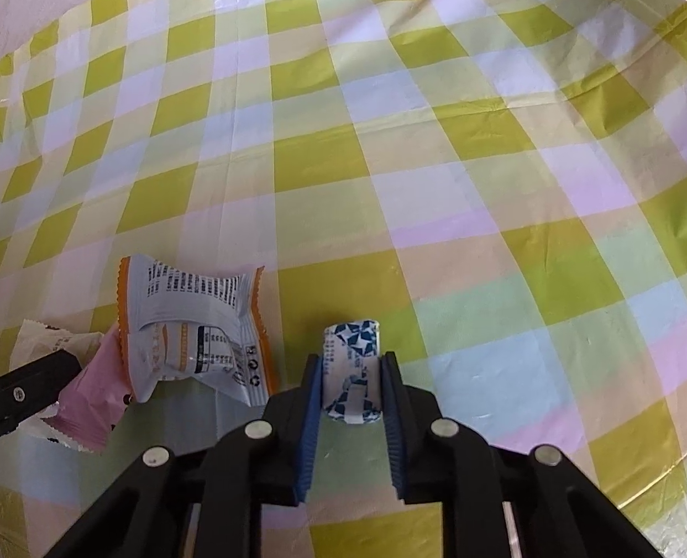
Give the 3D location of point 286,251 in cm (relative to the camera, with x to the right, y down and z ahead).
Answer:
(-2.8, -1.4, 16.7)

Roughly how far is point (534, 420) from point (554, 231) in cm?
10.3

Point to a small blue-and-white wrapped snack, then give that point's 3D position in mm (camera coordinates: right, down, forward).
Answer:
(351, 366), at (3, 30, 115)

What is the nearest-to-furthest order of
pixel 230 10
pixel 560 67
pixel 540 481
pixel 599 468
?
1. pixel 540 481
2. pixel 599 468
3. pixel 560 67
4. pixel 230 10

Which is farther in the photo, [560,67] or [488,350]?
[560,67]

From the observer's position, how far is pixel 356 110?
0.227 meters

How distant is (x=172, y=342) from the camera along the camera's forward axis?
10.9 cm

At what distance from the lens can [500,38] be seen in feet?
0.738

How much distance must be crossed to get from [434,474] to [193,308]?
96 mm

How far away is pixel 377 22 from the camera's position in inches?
10.25

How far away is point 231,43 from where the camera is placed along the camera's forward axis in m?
0.277

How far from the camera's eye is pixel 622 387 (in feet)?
0.361

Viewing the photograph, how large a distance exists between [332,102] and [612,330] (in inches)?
9.38

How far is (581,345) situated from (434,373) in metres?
0.072

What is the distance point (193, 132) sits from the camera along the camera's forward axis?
0.241 meters

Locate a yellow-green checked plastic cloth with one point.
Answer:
[409, 167]

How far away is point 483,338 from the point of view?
0.436 ft

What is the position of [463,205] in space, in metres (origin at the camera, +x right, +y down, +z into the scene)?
(0.065, -0.040, 0.174)

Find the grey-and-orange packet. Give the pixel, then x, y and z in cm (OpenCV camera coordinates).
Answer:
(194,327), at (-5.4, 1.7, 11.3)

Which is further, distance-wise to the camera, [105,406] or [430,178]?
[430,178]
